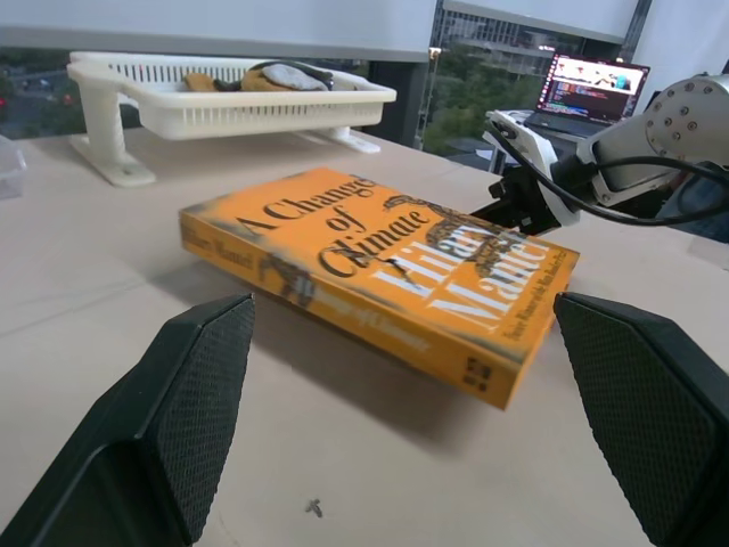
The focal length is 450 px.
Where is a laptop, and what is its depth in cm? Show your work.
Location: (592, 86)
Edge pixels: (542, 89), (635, 105)
Apparent size = √((635 − 542)² + (105 − 89)²) = 94 px
Actual size ≈ 27.4 cm
Depth = focal length × actual size ÷ apparent size = 450 × 27.4 ÷ 94 = 131.2 cm
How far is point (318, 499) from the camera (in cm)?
20.2
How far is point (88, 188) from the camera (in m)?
0.462
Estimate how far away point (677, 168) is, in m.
0.311
